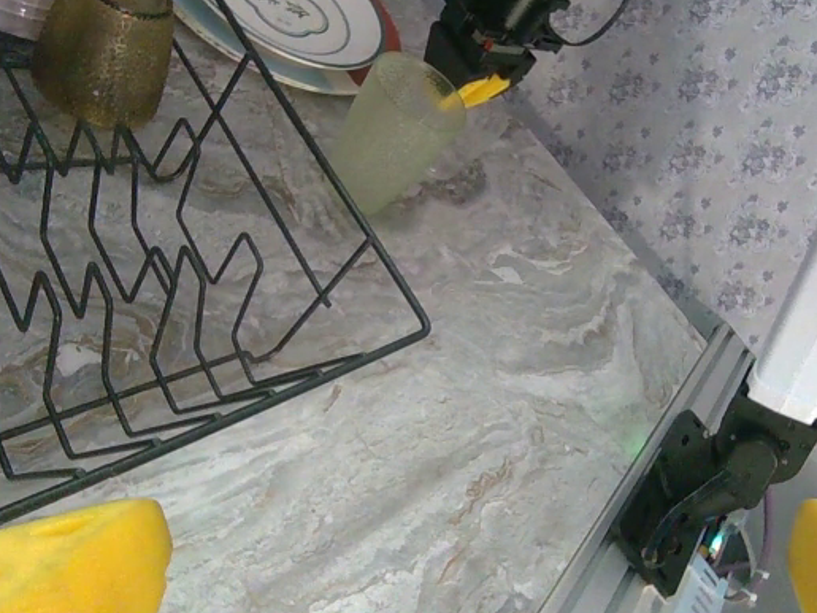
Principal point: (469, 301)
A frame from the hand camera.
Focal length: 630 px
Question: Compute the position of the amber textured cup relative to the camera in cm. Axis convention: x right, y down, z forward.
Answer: (-20.8, -14.5, 35.1)

